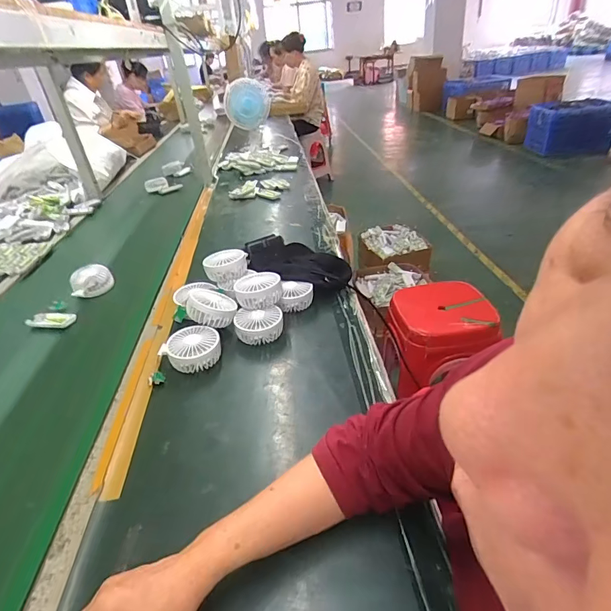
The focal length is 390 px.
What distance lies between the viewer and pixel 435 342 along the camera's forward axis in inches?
41.63

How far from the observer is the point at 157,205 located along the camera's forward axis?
4.999ft

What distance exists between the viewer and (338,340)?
2.305ft

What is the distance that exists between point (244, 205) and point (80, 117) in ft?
5.469

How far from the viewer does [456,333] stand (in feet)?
3.469

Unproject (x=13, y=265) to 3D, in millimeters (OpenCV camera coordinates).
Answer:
(-754, -103, 1017)

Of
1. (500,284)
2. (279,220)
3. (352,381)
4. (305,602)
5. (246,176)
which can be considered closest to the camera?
(305,602)

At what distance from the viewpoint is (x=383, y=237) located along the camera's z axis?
76.79 inches

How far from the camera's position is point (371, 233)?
198.8 centimetres

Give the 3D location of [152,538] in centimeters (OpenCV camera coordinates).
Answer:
(-17.0, 26.0, 43.9)

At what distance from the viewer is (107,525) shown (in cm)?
45.2

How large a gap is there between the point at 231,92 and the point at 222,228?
84.4 centimetres

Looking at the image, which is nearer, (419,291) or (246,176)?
(419,291)

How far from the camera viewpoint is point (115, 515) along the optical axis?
0.462 metres

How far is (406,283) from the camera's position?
1.679 m

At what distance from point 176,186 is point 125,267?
365 millimetres

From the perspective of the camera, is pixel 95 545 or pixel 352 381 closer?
pixel 95 545

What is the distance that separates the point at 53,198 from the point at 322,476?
4.688 feet

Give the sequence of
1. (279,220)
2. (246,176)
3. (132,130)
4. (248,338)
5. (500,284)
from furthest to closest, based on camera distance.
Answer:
(132,130), (500,284), (246,176), (279,220), (248,338)

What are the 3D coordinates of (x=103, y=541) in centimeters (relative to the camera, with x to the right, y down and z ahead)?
(-22.4, 26.2, 43.7)

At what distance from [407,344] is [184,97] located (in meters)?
1.088

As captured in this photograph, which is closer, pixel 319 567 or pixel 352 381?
pixel 319 567

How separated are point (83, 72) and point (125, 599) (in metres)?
2.733
